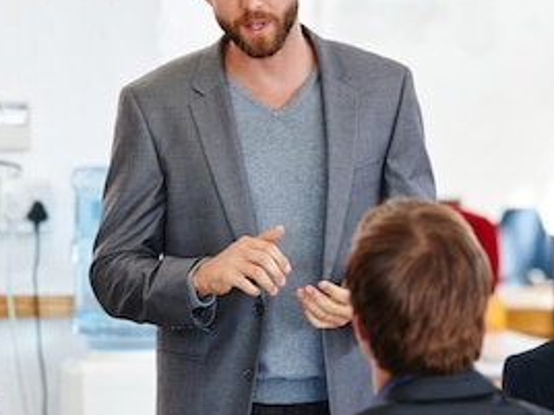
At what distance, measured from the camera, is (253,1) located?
2958mm

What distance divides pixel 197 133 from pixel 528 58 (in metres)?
7.57

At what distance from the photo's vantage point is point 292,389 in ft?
9.82

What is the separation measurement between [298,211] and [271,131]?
0.14 metres

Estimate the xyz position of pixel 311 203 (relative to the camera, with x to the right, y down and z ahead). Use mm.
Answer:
(56, -7, 3038)

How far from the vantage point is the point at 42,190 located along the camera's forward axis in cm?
465

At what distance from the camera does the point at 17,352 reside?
15.3 feet

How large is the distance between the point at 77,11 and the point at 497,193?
239 inches

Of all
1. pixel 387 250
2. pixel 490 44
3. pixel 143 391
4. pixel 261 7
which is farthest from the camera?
pixel 490 44

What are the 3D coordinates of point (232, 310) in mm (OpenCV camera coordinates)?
(-73, 169, 2999)

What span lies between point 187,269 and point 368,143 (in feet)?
1.28

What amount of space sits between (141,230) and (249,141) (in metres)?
0.24

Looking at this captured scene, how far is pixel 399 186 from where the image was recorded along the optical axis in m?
3.07

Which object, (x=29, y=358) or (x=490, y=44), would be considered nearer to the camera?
(x=29, y=358)

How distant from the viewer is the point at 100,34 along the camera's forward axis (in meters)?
4.68

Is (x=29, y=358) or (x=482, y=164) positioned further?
(x=482, y=164)

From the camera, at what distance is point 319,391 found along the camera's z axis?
300 centimetres

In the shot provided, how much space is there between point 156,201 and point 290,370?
372 mm

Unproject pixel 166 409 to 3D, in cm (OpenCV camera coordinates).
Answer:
(-19, 34, 308)

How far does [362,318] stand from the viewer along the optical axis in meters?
1.97

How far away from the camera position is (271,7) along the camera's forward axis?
9.74 ft

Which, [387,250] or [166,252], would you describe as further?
[166,252]

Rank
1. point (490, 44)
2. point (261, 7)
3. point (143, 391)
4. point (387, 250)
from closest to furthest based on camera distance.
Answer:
1. point (387, 250)
2. point (261, 7)
3. point (143, 391)
4. point (490, 44)
